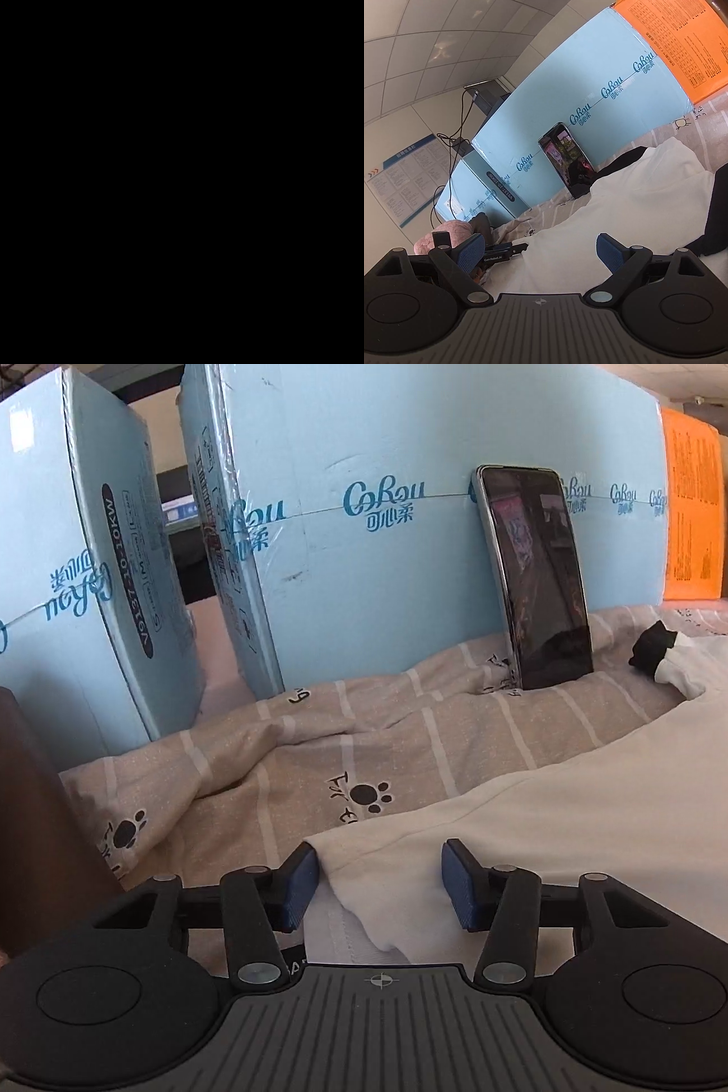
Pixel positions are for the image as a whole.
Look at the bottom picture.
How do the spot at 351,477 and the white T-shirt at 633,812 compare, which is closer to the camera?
The white T-shirt at 633,812.
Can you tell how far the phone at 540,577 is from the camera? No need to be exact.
Around 25 centimeters.
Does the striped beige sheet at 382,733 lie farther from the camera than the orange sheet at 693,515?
No.
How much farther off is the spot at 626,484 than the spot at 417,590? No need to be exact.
Around 5 centimeters.
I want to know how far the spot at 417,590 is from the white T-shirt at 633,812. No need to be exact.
Around 17 centimeters.
